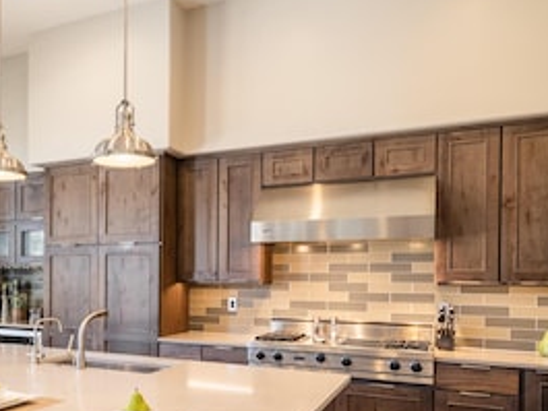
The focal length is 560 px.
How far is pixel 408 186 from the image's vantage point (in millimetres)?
4410

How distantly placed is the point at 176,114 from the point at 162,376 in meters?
2.59

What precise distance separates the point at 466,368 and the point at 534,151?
1.48m

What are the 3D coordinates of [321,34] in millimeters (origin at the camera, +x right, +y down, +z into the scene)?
(279, -1254, 4684)

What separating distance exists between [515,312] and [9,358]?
346 centimetres

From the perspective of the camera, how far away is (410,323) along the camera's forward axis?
452 centimetres

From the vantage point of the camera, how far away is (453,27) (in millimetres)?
4468

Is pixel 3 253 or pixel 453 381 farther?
pixel 3 253

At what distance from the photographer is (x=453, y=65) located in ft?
14.5

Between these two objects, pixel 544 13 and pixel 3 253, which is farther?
pixel 3 253

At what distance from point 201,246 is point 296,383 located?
2291mm

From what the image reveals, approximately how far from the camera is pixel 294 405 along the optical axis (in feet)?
6.94

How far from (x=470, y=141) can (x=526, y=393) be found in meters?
1.69

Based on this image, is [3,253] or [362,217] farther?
[3,253]

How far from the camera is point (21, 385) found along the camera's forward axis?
7.34ft

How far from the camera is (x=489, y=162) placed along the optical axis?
434 cm

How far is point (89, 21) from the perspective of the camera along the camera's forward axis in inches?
193

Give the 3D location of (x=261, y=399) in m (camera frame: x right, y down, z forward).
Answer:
(-0.06, 0.77, 2.21)

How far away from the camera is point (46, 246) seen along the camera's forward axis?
479cm

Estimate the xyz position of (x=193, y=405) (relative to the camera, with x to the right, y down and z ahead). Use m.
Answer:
(-0.31, 0.76, 2.06)

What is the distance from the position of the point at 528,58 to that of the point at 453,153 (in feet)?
2.26

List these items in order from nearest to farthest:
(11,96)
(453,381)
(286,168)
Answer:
(453,381)
(286,168)
(11,96)

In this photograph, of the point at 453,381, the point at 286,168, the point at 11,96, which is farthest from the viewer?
the point at 11,96
